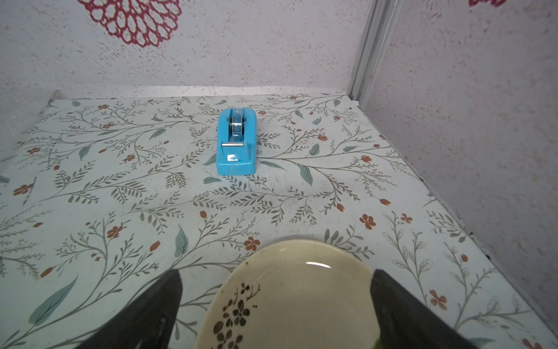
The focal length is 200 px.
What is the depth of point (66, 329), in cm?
14.4
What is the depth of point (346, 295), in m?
0.162
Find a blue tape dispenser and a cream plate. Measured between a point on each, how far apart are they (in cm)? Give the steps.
Blue tape dispenser: at (237, 144), depth ≈ 23.6 cm
Cream plate: at (301, 302), depth ≈ 15.9 cm
Gap in the image plane ≈ 14.6 cm
Depth gap = 23.6 − 15.9 = 7.7 cm
Straight-line distance = √(gap in the image plane² + depth gap²) = √(14.6² + 7.7²) = 16.5 cm
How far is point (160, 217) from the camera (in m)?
0.211
